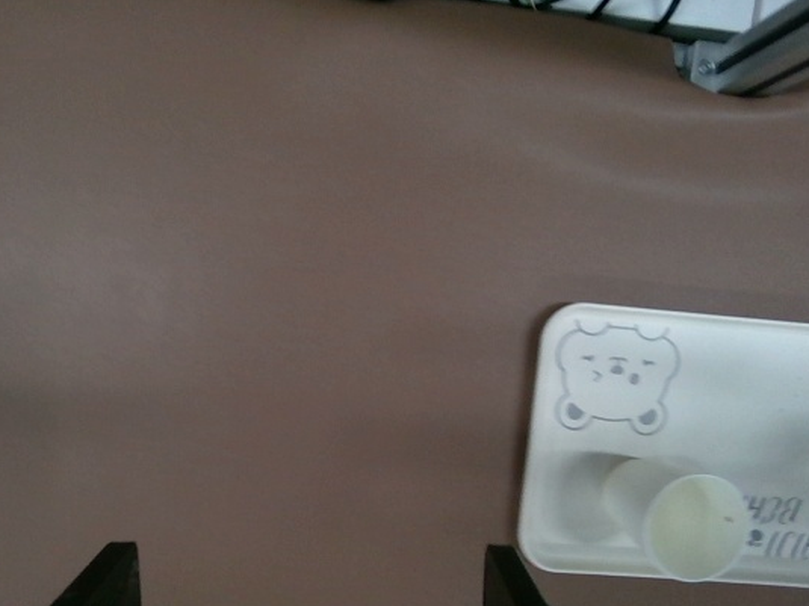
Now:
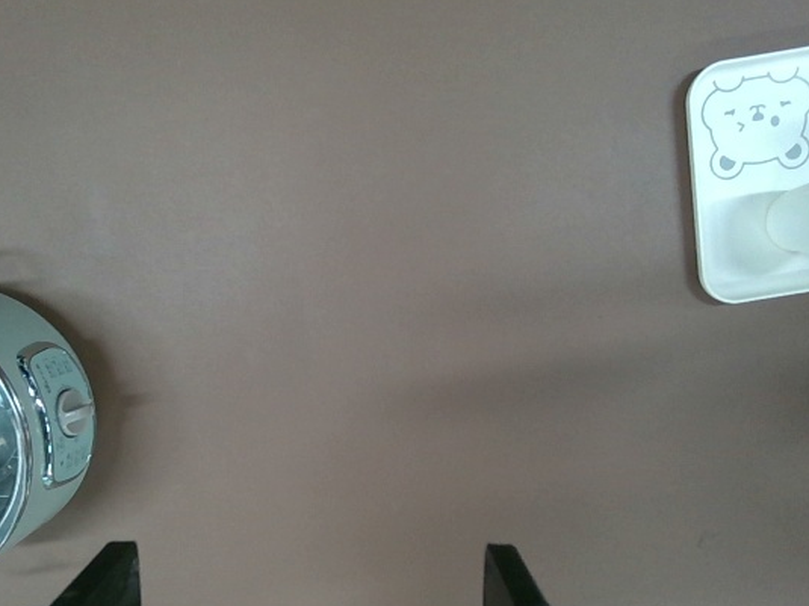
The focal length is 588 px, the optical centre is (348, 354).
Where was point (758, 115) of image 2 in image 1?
[617, 368]
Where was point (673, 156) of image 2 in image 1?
[518, 389]
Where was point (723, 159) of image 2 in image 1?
[571, 406]
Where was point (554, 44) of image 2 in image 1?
[410, 234]
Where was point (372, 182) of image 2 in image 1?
[168, 336]
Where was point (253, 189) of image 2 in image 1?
[25, 311]
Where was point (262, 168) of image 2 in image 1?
[41, 289]
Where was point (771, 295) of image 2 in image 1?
[594, 569]
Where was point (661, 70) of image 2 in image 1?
[523, 292]
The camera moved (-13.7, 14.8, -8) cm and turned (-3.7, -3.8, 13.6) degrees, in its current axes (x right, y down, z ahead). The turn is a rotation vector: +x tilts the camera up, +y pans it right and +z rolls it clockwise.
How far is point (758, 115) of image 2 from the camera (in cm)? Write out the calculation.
In image 1: (617, 368)
Lens distortion: small
Corrected for the turn = (617, 368) rotated by (3.7, 3.8, -13.6) degrees = (658, 259)
Parallax in y = 259 − 115 = 144 px
Pixels from centre = 259 − 354 = -95 px
Depth = (focal length × move down − pixels from centre × move ahead) ÷ parallax = (588 × 14.8 − (-95) × (-8)) ÷ 144 = (8702.4 − 760) ÷ 144 = 7942.4 ÷ 144 = 55.2 cm
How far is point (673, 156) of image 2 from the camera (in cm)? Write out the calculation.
In image 1: (518, 389)
Lens distortion: small
Corrected for the turn = (518, 389) rotated by (3.7, 3.8, -13.6) degrees = (560, 305)
Parallax in y = 305 − 156 = 149 px
Pixels from centre = 305 − 354 = -49 px
Depth = (focal length × move down − pixels from centre × move ahead) ÷ parallax = (588 × 14.8 − (-49) × (-8)) ÷ 149 = (8702.4 − 392) ÷ 149 = 8310.4 ÷ 149 = 55.8 cm
